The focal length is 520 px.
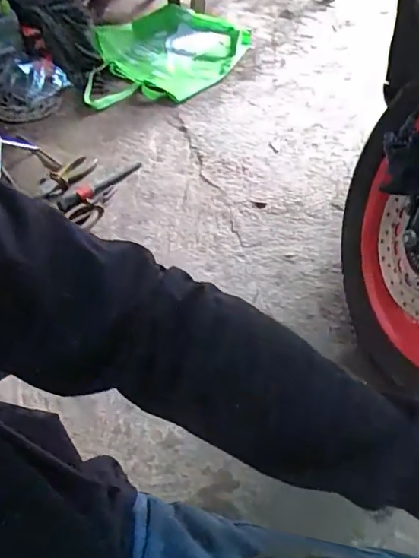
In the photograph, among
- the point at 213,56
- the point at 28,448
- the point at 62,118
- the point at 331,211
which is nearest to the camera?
the point at 28,448

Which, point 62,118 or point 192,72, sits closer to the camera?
point 62,118

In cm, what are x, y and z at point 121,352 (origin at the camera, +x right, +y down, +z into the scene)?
(-5.9, 4.9, 34.8)

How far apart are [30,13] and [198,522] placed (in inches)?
50.72

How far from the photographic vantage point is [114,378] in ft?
1.187

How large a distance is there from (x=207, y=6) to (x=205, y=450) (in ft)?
4.883

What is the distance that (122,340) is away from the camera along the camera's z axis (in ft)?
1.123

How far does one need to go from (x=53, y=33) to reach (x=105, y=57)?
13.7 cm

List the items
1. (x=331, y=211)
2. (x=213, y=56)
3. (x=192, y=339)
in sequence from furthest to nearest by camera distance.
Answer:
(x=213, y=56), (x=331, y=211), (x=192, y=339)

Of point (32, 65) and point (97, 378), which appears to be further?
point (32, 65)

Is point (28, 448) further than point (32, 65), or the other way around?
point (32, 65)

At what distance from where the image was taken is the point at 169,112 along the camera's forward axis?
1320mm

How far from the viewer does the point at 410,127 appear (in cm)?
68.7

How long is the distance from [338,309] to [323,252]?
149mm

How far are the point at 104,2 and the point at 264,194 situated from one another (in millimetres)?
1052

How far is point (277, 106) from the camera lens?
1347mm

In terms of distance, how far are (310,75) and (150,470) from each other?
3.691ft

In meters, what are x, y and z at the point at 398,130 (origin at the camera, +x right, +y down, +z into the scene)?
(0.260, -0.205, 0.709)

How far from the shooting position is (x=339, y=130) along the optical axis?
1.287 m

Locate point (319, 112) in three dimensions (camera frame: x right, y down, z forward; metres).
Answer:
(0.283, -0.429, 1.339)

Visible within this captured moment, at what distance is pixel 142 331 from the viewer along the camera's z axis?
1.108ft

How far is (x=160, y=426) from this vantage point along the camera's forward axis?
0.808m

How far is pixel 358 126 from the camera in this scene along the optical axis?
127.4 cm
